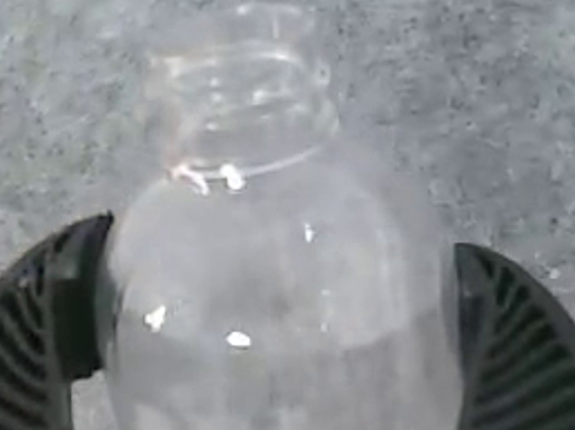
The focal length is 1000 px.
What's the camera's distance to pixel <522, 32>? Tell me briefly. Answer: The photo places pixel <522, 32> at a depth of 229 millimetres.
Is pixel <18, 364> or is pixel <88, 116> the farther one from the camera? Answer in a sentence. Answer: Between pixel <88, 116> and pixel <18, 364>, the one that lies farther from the camera is pixel <88, 116>.
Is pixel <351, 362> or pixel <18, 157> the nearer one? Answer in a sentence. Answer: From the camera's viewpoint, the closer of pixel <351, 362> and pixel <18, 157> is pixel <351, 362>.
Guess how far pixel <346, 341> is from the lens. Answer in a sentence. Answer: In this image, the depth of pixel <346, 341> is roughly 133 millimetres.
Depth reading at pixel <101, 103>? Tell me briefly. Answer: Judging by eye, pixel <101, 103> is 268 millimetres from the camera.
